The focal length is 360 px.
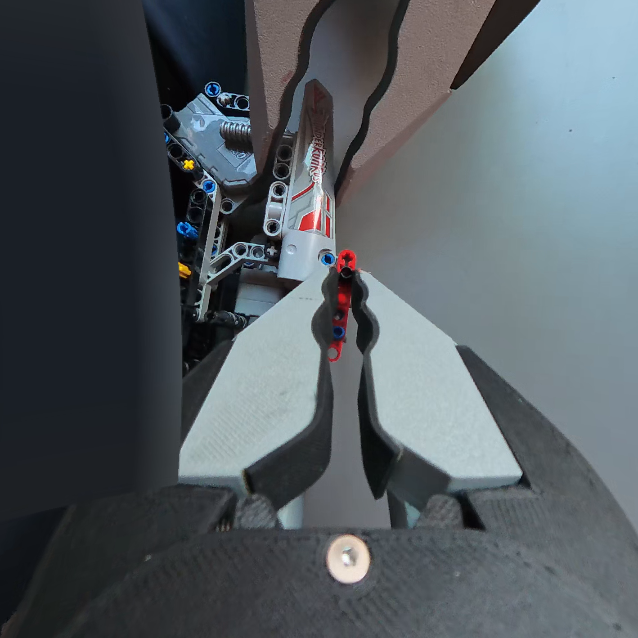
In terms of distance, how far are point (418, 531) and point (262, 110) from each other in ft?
0.453

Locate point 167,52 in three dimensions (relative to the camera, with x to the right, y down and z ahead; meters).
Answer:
(-0.075, -0.134, 0.186)

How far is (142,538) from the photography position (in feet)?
0.192

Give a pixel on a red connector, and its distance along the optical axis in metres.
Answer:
(347, 259), 0.154 metres

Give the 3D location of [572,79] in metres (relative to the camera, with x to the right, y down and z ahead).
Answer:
(0.120, -0.113, 0.158)

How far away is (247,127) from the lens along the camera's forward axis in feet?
0.506

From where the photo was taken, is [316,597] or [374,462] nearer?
[316,597]

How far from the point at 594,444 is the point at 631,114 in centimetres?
14.6

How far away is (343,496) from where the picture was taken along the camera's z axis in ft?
0.602

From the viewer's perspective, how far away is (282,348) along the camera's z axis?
0.312ft

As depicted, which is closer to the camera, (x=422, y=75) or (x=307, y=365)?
(x=307, y=365)

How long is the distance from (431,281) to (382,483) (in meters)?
0.121

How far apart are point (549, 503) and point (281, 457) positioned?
0.047 metres

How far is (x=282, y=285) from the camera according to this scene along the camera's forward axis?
0.568 ft

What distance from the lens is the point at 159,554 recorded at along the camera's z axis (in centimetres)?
5.6

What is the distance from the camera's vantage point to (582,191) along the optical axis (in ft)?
0.506

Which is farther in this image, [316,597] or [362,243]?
[362,243]

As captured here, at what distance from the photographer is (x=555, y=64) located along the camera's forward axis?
16.1 cm

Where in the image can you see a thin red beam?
(341, 308)
